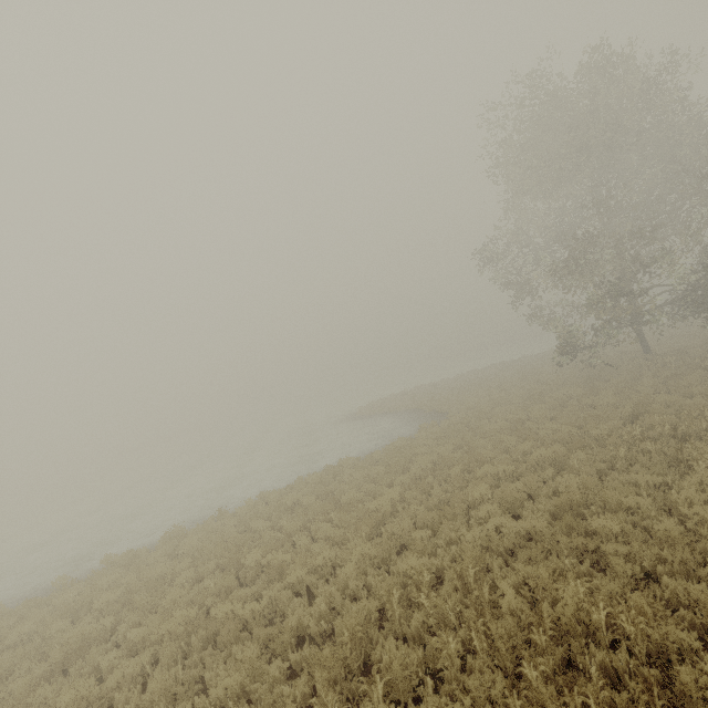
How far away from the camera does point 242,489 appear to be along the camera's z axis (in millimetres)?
19672

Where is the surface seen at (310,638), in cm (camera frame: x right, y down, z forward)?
(-86, 558, 694)

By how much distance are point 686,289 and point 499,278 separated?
31.9ft

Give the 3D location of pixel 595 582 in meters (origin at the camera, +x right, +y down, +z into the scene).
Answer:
(4.09, 3.86, 5.98)

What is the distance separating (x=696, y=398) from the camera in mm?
12422

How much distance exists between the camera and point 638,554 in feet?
20.6

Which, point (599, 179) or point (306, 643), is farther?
point (599, 179)

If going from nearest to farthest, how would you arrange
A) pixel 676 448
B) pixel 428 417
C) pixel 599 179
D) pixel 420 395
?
1. pixel 676 448
2. pixel 599 179
3. pixel 428 417
4. pixel 420 395

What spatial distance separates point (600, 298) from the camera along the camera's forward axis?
17844mm

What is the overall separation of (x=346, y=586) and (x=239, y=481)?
15.7 metres

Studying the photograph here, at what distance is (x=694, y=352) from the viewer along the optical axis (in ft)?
64.0

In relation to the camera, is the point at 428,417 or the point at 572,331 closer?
the point at 572,331

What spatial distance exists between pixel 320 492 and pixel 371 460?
3322 mm

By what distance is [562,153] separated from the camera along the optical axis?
773 inches

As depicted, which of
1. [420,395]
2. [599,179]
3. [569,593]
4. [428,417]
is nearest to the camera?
[569,593]

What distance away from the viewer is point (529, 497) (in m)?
10.0

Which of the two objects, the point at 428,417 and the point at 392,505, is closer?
the point at 392,505

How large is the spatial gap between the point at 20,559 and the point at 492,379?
33.1m
